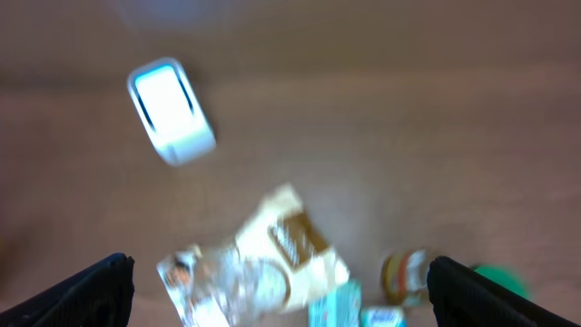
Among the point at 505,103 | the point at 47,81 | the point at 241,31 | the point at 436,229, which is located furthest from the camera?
the point at 47,81

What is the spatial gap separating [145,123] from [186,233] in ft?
0.60

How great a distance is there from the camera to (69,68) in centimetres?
53.6

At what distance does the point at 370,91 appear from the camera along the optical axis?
1.723 feet

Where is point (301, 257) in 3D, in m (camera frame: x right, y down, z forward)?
(0.019, 0.128, 0.394)

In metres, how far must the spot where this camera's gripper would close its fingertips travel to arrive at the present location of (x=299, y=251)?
0.32

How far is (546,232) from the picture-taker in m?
0.41

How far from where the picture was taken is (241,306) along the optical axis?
15.08 inches

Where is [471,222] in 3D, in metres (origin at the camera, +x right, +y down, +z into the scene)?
(0.268, 0.089, 0.427)

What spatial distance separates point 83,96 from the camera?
0.58m

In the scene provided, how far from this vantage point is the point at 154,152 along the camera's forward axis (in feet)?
1.69

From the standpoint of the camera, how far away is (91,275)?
76 mm

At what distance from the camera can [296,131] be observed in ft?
1.67

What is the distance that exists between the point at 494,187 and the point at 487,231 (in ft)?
0.23

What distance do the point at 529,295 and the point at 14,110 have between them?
92.6cm

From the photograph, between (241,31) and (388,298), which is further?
(241,31)

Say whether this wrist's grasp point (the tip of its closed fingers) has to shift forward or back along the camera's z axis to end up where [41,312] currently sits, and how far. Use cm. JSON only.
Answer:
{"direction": "back", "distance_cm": 3.4}

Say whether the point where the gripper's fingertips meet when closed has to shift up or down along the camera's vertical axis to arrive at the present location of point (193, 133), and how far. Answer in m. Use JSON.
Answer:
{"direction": "up", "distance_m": 0.080}

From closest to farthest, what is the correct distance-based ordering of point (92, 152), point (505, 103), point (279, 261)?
point (279, 261) → point (505, 103) → point (92, 152)

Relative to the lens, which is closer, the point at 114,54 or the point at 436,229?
the point at 436,229

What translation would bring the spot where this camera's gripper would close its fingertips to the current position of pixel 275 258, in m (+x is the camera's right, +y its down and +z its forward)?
(-0.016, 0.096, 0.304)

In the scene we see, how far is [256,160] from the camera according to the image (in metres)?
0.49

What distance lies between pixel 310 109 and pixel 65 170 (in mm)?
447

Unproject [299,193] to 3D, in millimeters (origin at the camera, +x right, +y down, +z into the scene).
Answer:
(18, 50, 465)

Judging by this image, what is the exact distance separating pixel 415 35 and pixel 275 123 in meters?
0.27

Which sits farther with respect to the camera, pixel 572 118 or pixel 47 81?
pixel 47 81

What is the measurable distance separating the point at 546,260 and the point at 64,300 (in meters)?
0.54
